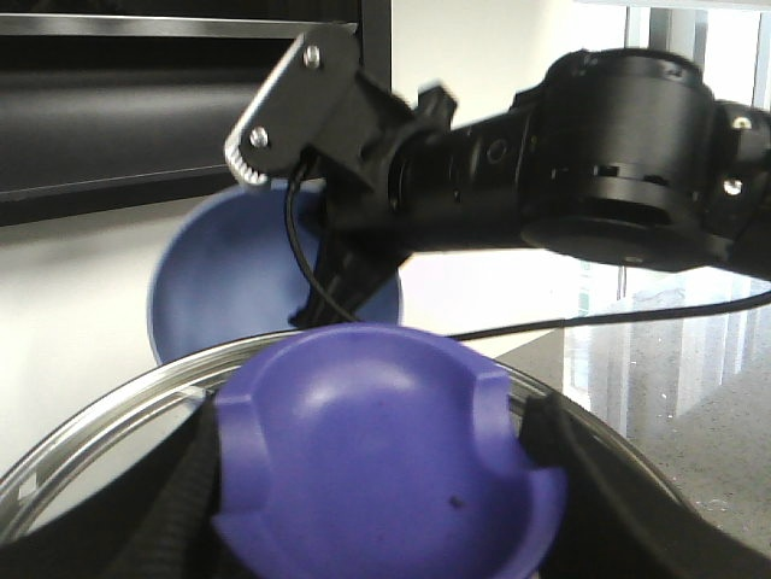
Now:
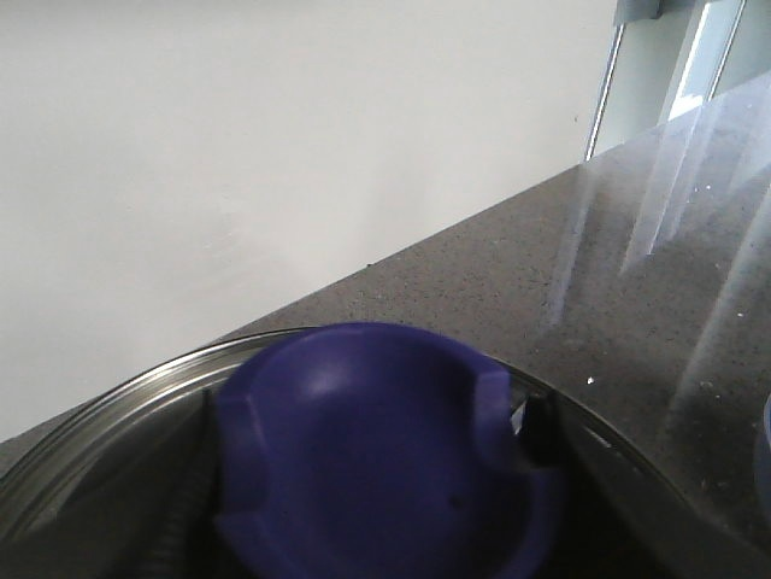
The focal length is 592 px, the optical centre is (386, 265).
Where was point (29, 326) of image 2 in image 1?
hidden
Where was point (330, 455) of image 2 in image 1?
moved
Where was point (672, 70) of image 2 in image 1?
hidden
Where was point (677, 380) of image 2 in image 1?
hidden
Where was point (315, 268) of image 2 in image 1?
hidden
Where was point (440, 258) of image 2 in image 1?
hidden
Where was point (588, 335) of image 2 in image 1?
hidden
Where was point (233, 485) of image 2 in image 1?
moved
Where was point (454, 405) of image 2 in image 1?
moved
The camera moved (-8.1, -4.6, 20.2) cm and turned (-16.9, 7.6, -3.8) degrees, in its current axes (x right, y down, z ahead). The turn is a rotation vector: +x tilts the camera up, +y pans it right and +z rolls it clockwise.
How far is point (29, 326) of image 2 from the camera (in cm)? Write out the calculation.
Match in image 1: hidden, so can't triangulate
Depth by eye ≈ 34.5 cm
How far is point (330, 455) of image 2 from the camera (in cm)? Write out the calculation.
Match in image 1: it moved, so can't triangulate
Depth by eye ≈ 10.6 cm
